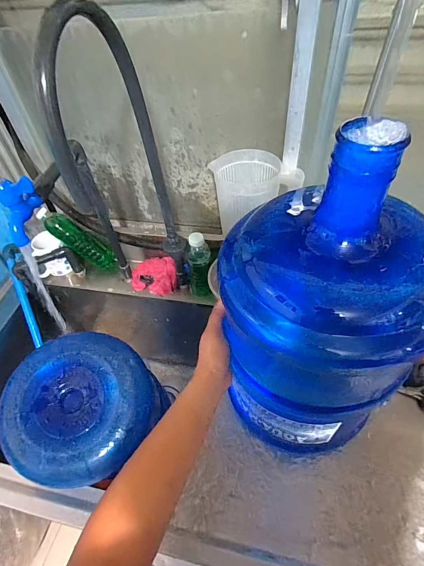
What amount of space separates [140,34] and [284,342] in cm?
63.1

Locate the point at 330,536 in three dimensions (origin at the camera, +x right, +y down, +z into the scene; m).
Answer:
(0.181, 0.388, 0.464)

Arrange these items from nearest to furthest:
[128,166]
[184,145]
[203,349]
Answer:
[203,349], [184,145], [128,166]

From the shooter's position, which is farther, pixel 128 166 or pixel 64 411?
pixel 128 166

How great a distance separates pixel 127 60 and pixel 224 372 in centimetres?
43.2

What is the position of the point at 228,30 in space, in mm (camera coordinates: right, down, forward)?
(28, -442, 603)

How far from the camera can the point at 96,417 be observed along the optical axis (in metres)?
0.50

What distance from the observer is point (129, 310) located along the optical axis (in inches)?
51.66

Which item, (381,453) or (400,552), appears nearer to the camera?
(400,552)

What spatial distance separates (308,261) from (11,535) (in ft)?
3.96

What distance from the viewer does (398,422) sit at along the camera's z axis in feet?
1.87

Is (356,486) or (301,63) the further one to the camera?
(301,63)

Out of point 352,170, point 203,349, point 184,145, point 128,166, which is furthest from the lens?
point 128,166

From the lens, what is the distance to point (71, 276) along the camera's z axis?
2.949 feet

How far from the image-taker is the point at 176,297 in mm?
837

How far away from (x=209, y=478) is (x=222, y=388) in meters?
0.23

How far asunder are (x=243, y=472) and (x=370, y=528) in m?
0.20

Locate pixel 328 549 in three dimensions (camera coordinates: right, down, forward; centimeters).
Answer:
(17.5, 40.0, 45.4)

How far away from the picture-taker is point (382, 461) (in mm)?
529

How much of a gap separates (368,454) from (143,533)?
0.41 m

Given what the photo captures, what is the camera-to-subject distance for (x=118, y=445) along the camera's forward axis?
48.7 centimetres

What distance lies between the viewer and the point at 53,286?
2.946 feet

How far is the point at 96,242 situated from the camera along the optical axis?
84.7cm
